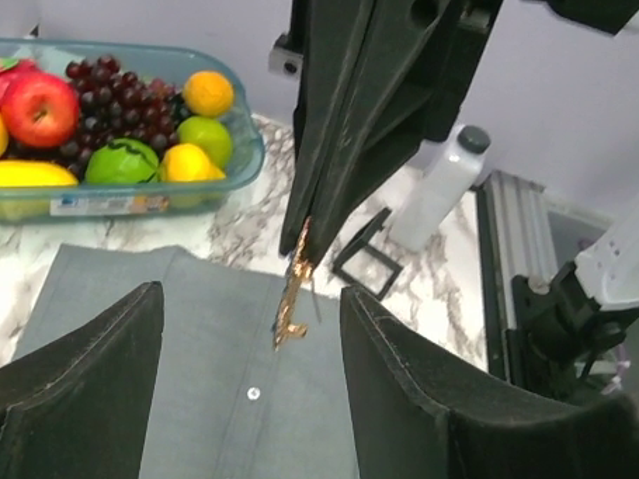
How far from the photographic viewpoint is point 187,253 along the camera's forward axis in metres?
0.60

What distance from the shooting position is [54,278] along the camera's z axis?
54.8cm

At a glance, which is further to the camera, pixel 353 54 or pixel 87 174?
pixel 87 174

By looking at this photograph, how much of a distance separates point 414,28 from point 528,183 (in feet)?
2.69

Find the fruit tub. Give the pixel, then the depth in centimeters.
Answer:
(87, 204), 56.0 centimeters

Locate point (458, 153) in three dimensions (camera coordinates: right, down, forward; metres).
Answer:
(0.156, -0.097, 0.633)

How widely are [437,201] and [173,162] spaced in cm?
31.5

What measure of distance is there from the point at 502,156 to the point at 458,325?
12.71 inches

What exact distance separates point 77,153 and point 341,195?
51.8 cm

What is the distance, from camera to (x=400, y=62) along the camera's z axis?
16.2 centimetres

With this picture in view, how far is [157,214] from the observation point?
64.5cm

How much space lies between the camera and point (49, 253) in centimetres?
56.6

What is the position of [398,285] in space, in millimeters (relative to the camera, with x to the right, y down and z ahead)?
(97, 58, 704)

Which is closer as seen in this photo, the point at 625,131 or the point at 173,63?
the point at 173,63

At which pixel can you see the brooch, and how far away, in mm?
(295,290), 163 mm

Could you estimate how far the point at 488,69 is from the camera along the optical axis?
30.49 inches

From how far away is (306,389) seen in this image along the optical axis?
57.0 centimetres

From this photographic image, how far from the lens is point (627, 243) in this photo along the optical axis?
53.9 centimetres

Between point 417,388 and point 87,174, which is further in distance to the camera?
point 87,174
